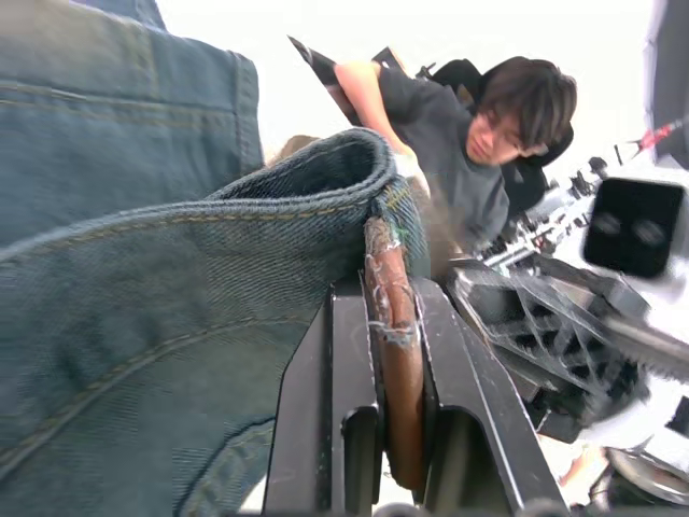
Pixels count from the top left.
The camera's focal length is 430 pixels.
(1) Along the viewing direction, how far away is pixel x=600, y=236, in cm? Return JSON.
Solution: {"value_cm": 18.0}
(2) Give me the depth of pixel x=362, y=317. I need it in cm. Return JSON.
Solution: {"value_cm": 7.3}
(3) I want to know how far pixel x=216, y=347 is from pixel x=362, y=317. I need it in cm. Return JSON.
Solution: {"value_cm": 7.7}
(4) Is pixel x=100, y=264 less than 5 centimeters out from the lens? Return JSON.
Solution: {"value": false}
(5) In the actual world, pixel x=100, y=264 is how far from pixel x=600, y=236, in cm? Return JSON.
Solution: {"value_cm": 18.7}
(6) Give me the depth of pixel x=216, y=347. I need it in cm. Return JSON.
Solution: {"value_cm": 13.4}
